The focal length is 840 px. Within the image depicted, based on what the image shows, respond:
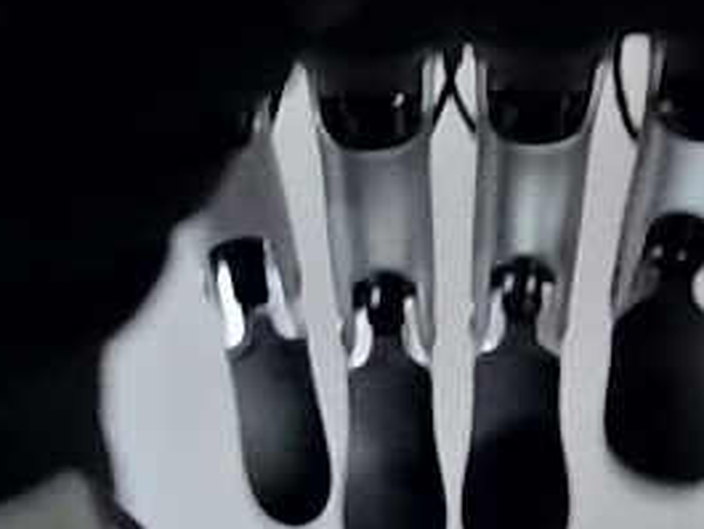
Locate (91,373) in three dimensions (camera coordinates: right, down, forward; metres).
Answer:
(-0.035, 0.015, 0.116)

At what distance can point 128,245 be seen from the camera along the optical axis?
9.6 centimetres

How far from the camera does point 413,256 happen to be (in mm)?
143

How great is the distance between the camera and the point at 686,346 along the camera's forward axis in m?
0.114

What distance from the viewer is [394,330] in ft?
0.465

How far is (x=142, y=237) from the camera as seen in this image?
0.096 m

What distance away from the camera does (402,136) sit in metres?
0.135

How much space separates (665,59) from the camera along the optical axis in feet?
0.376

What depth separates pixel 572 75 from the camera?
0.417 ft

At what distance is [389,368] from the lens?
138mm

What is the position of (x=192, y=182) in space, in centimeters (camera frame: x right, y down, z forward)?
(-1.6, -0.8, 9.2)

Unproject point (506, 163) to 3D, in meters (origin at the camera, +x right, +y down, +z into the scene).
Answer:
(0.025, -0.016, 0.139)
